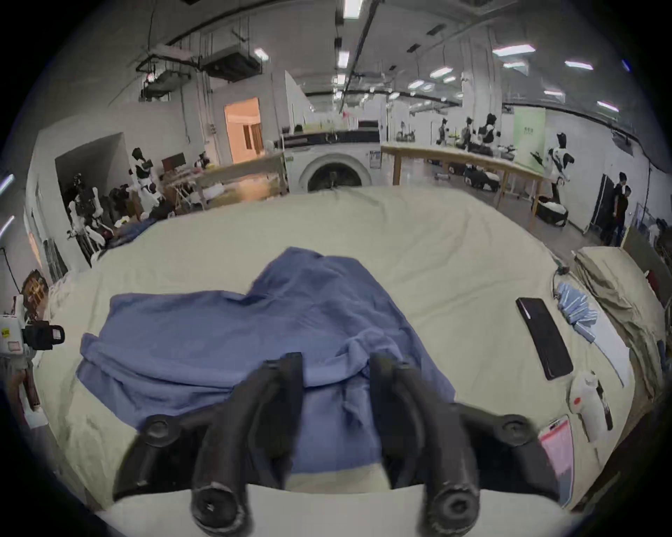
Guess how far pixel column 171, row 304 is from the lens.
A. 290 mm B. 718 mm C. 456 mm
A.
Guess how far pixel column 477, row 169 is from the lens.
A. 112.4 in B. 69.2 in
A.
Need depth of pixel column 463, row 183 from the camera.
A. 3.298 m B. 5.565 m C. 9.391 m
A.
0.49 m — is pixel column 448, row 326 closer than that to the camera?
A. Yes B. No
A.
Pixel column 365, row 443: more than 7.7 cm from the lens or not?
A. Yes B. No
A.
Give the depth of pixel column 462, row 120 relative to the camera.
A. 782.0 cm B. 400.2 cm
B.
